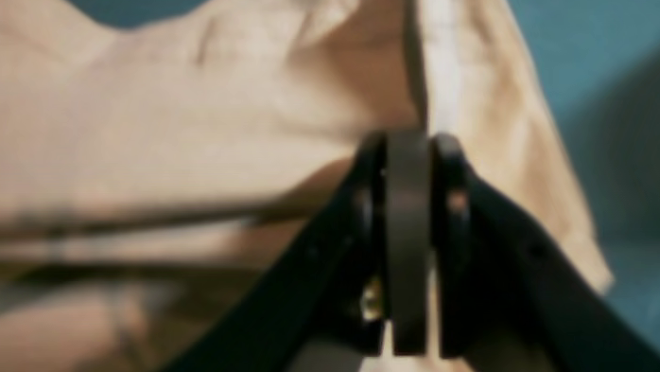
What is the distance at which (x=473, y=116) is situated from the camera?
0.567 feet

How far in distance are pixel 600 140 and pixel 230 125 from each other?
12.3cm

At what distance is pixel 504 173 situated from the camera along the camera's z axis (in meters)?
0.172

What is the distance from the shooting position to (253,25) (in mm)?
161

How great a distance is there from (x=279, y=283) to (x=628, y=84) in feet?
0.486

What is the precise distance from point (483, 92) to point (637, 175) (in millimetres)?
63

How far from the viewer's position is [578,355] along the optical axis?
5.7 cm

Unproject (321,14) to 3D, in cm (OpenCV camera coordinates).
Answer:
(-0.2, -5.0, 15.6)

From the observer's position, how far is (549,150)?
16.8 centimetres

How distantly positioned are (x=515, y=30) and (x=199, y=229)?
0.120m

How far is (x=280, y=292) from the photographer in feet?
0.252

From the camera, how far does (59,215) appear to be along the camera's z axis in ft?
0.527

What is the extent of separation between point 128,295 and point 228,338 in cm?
11.0

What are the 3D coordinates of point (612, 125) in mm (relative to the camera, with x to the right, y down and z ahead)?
(98, -21, 167)

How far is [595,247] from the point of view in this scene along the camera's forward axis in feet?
0.555

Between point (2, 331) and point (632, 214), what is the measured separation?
209mm

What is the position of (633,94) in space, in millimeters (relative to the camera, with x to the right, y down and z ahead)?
(105, -32, 165)

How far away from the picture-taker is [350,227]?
0.293 feet
